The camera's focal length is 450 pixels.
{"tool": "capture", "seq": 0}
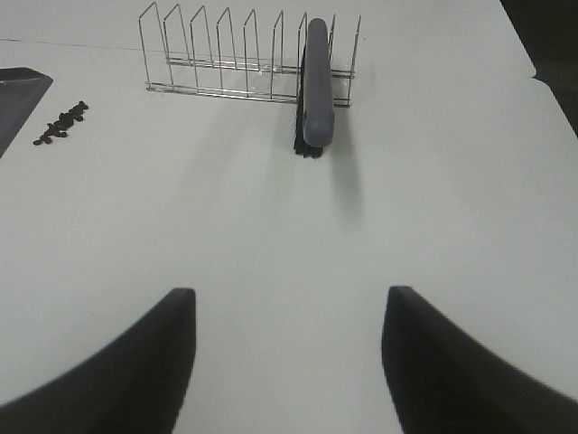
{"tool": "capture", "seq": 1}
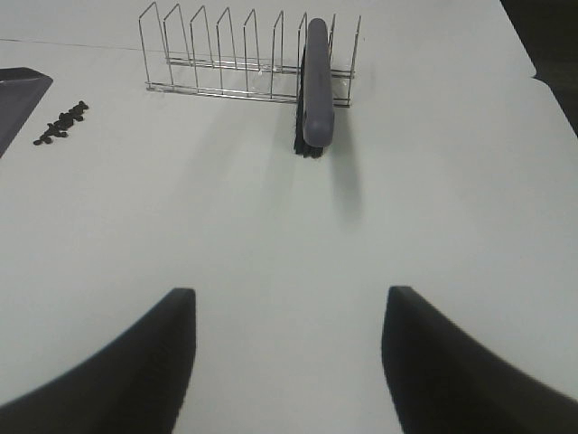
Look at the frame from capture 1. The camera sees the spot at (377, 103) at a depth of 643 mm.
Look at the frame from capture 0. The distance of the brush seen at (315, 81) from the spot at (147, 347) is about 381 mm.
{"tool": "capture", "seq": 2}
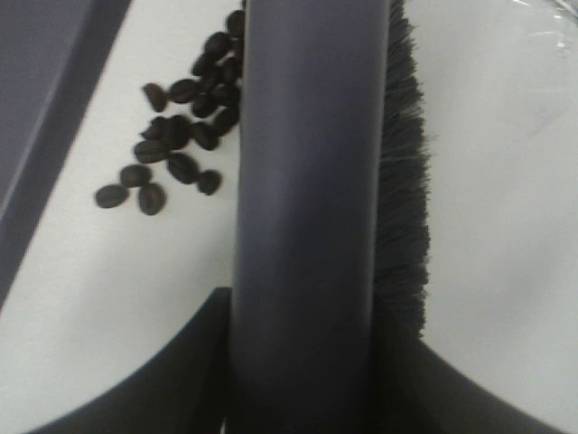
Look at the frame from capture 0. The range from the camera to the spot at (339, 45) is 768 mm.
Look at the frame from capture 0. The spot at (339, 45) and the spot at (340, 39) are 26 mm apart.
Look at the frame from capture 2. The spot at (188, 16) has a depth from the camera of 144 mm.
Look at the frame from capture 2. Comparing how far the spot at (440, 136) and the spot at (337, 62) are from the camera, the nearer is the spot at (337, 62).
